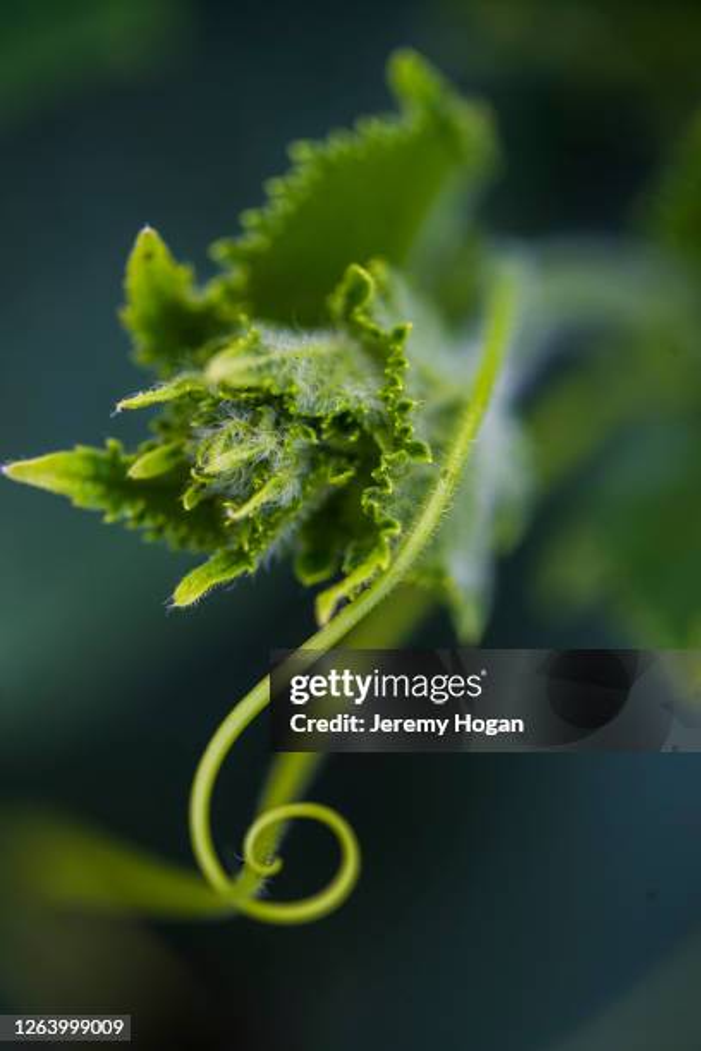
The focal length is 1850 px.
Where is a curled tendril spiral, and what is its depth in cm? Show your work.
Position in the image: (310, 653)
Edge pixels: (232, 905), (511, 272)
Apparent size = √((511 - 232)² + (905 - 272)²) = 692 px
Real size ≈ 6.3 cm
Depth = focal length · real size / apparent size = 1850 · 6.3 / 692 = 16.8 cm
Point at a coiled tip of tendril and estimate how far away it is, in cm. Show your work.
Position in the image: (275, 864)
Edge pixels: (274, 923), (327, 807)
Apparent size = √((327 - 274)² + (923 - 807)²) = 128 px
Real size ≈ 1.2 cm
Depth = focal length · real size / apparent size = 1850 · 1.2 / 128 = 17.3 cm
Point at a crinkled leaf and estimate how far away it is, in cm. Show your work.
Position in the image: (359, 196)
Edge pixels: (246, 299), (463, 100)
Apparent size = √((463 - 246)² + (299 - 100)²) = 294 px
Real size ≈ 3.0 cm
Depth = focal length · real size / apparent size = 1850 · 3.0 / 294 = 18.9 cm
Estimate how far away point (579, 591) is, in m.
0.238
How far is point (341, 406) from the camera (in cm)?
15.8
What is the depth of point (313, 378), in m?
0.160
